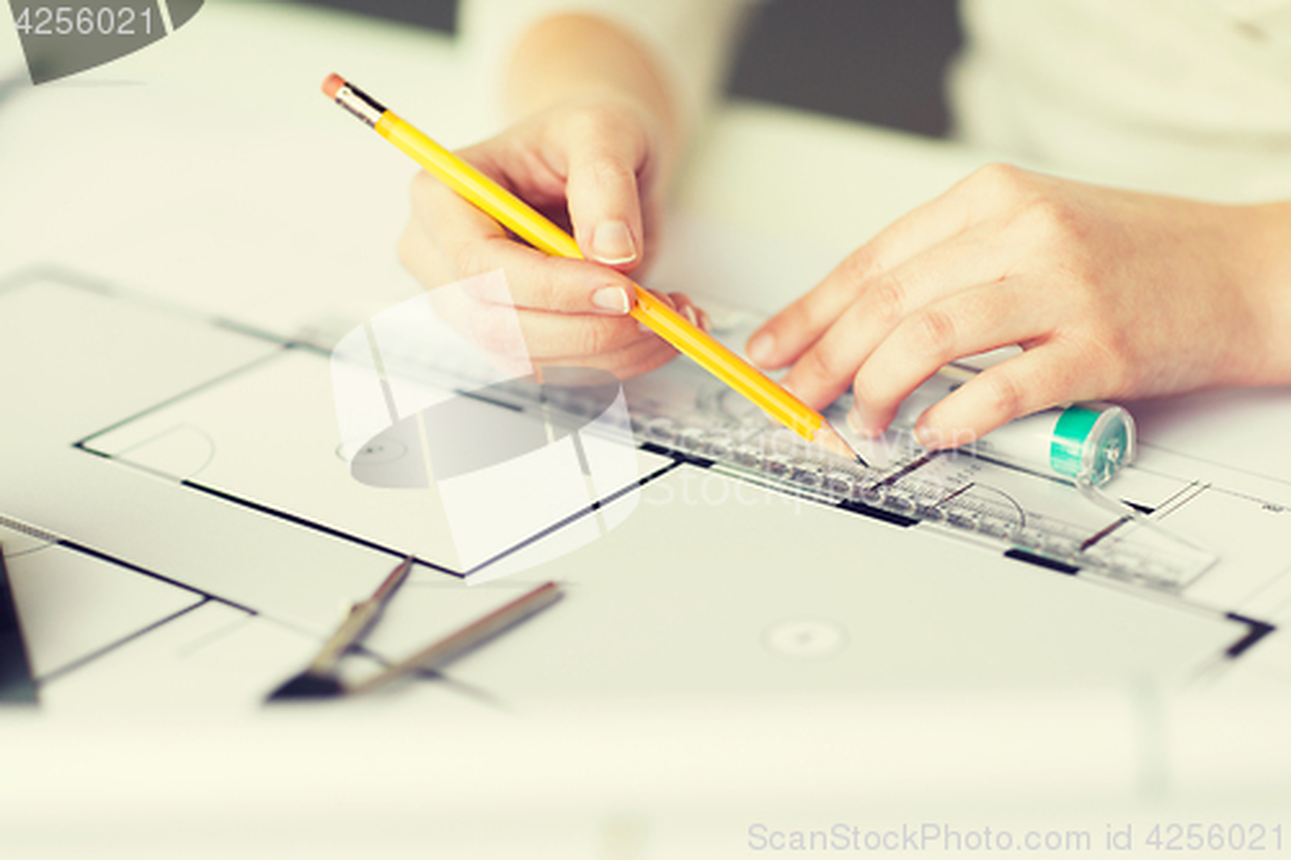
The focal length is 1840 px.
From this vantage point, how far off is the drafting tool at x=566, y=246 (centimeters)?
49.4 cm.

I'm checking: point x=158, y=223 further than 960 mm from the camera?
No.

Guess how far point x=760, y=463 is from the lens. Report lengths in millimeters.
487 mm.

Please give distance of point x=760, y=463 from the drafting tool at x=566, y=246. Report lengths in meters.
0.078 m.

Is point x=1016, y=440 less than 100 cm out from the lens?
Yes.

